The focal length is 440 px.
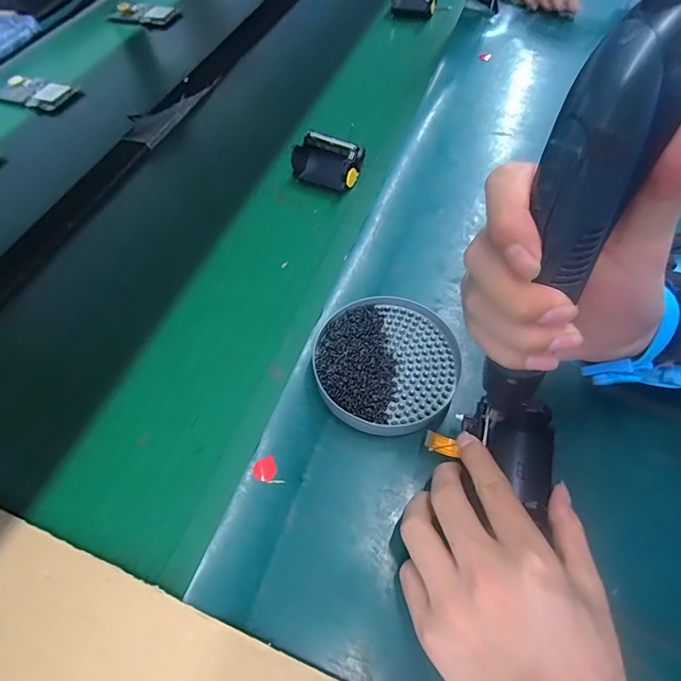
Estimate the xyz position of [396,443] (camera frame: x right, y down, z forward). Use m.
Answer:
(0.041, 0.076, 0.327)

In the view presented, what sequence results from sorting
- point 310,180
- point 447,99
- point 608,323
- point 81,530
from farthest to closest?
point 447,99, point 310,180, point 81,530, point 608,323

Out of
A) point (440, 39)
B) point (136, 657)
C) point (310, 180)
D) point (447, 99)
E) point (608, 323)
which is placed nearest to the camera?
point (608, 323)

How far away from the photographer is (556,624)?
207 millimetres

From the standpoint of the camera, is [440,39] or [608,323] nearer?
[608,323]

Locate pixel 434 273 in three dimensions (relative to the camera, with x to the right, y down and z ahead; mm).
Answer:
(88, -62, 412)

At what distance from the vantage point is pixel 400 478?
0.314 meters

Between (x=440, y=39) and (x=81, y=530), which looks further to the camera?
(x=440, y=39)

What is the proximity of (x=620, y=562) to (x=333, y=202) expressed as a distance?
398mm

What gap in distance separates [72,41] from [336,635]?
1.046 meters

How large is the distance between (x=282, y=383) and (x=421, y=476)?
0.434ft

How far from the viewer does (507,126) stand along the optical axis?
1.751 ft

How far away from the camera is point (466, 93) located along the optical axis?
57.2 cm

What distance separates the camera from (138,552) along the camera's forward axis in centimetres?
29.4

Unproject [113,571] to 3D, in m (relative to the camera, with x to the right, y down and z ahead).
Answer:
(-0.147, 0.150, 0.286)

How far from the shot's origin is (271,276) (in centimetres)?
43.4

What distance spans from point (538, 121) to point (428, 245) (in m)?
0.253

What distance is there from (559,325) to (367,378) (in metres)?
0.161

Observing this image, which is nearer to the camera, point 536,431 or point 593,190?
point 593,190

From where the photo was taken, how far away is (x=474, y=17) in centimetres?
67.7

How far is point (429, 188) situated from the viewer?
475 millimetres

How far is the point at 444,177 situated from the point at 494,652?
426 millimetres

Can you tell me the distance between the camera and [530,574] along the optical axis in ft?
0.700
